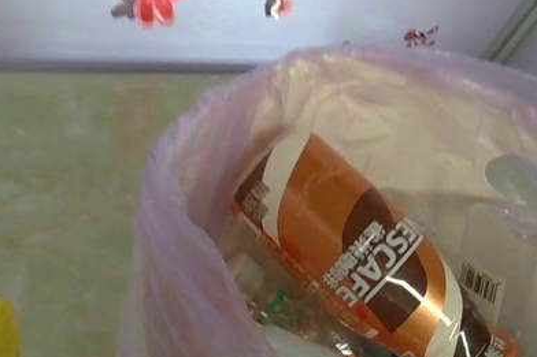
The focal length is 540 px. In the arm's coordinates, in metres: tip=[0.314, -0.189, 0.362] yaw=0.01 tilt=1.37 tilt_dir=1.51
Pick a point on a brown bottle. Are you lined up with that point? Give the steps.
Brown bottle: pixel (386, 276)
Spot straight below the gripper: below the image
Gap right in the image ~ 0.077 m
Gap up in the image ~ 0.073 m
Image right, in the arm's axes = (cos(yaw), sin(yaw)) = (cos(0.01), sin(0.01)) = (1.000, 0.010)
Image up, in the arm's axes = (-sin(yaw), cos(yaw)) = (-0.010, 1.000)
Move = gap right * image right + gap up * image up = 0.077 * (1.000, 0.010) + 0.073 * (-0.010, 1.000) = (0.076, 0.074) m
Target = tip + move = (0.314, -0.189) + (0.076, 0.074) = (0.390, -0.115) m
Length of the move = sqrt(0.076**2 + 0.074**2) = 0.106 m
Lined up (within 0.02 m)? 0.106 >= 0.02, so no
